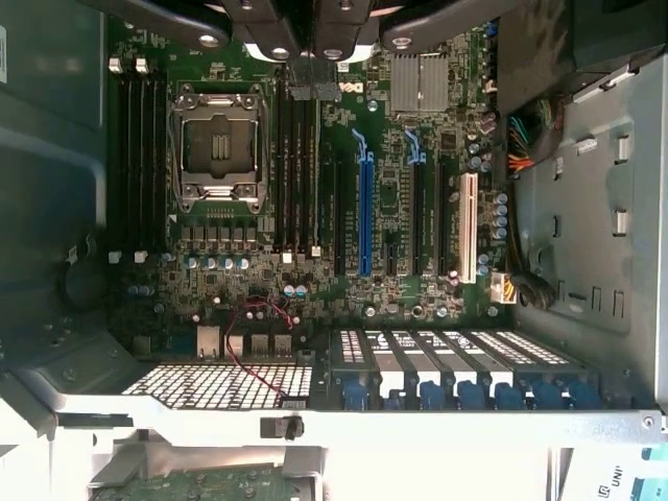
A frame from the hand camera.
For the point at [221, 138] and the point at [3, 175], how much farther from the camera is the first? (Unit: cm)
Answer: How much farther the point at [221, 138] is than the point at [3, 175] from the camera: 10.2 centimeters.
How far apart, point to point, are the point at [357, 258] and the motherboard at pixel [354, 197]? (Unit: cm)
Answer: The segment joining the point at [357, 258] and the motherboard at pixel [354, 197] has a length of 4.9 centimeters.
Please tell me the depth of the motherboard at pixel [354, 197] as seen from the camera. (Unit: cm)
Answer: In camera coordinates, the motherboard at pixel [354, 197] has a depth of 33.1 centimeters.
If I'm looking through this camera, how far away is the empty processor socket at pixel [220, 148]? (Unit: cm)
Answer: The distance between the lens and the empty processor socket at pixel [220, 148] is 32.7 centimeters.
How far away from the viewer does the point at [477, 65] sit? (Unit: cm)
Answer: From the viewpoint of this photo, the point at [477, 65] is 32.9 centimeters away.
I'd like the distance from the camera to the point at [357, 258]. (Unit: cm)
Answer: Looking through the camera, the point at [357, 258] is about 33.3 centimeters away.
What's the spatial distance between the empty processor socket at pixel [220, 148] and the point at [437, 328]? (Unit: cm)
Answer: The empty processor socket at pixel [220, 148] and the point at [437, 328] sit about 22.7 centimeters from each other.
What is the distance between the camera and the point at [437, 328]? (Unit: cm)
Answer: The point at [437, 328] sits 33.5 centimeters from the camera.
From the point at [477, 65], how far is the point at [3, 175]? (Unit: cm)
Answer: The estimated distance from the point at [3, 175] to the point at [477, 65] is 33.4 centimeters.
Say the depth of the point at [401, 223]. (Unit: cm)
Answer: The camera is separated from the point at [401, 223] by 33.3 centimeters.
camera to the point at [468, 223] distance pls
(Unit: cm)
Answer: Relative to the camera, the point at [468, 223] sits at a depth of 32.0 centimeters.
